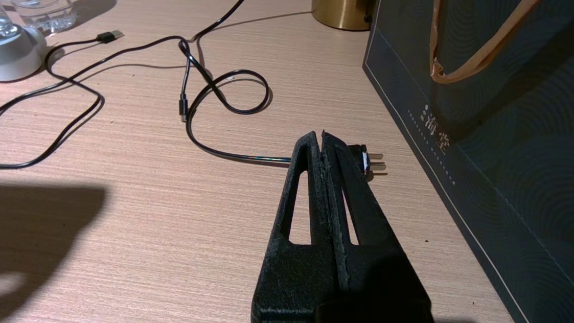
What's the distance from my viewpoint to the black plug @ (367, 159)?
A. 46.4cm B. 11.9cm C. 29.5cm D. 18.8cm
C

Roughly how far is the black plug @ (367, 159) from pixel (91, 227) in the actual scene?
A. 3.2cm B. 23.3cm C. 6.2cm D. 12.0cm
B

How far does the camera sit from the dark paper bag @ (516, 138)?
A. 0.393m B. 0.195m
B

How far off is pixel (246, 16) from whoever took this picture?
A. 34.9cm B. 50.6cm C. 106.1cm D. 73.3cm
B

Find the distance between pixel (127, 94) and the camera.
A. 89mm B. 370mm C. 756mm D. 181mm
B

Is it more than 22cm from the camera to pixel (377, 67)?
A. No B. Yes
B

